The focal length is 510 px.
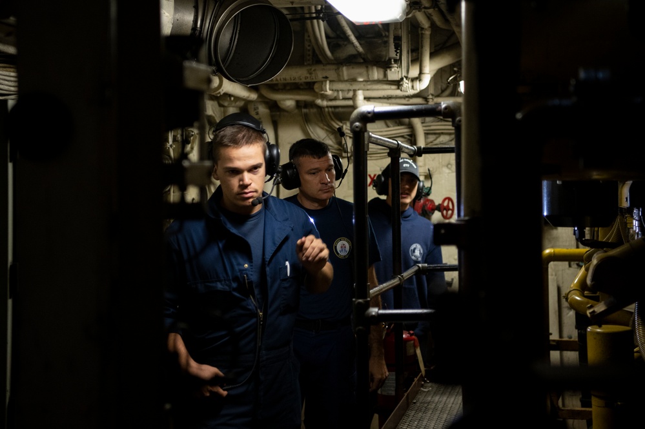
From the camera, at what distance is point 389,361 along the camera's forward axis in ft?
10.7

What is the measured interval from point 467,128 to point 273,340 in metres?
1.33

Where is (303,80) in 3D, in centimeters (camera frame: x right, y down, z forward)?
(-17, -118, 450)

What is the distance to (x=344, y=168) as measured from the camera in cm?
528

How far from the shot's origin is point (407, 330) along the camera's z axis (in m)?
3.32

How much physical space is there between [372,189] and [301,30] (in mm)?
1750

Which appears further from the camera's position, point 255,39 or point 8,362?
point 255,39

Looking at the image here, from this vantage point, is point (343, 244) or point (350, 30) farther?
point (350, 30)

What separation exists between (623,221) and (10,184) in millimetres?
2558

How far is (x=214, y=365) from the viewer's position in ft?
6.13

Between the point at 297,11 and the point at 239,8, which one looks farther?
the point at 297,11

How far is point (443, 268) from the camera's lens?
2430 mm

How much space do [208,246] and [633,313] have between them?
6.31 ft

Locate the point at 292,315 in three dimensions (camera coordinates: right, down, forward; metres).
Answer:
(-0.12, 0.41, 2.08)

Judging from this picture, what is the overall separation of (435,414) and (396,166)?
43.4 inches

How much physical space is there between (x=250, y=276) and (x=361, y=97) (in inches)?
120

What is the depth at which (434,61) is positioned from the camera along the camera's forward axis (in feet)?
14.6

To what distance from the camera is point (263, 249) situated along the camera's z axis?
80.0 inches

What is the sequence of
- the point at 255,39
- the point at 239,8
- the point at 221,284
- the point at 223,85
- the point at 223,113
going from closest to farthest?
the point at 221,284, the point at 239,8, the point at 255,39, the point at 223,85, the point at 223,113

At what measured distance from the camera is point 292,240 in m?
2.17

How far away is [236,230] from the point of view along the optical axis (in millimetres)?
2082

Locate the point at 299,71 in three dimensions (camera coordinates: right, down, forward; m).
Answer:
(-0.20, -1.25, 4.46)

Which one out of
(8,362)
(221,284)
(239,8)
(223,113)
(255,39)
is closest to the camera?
(8,362)
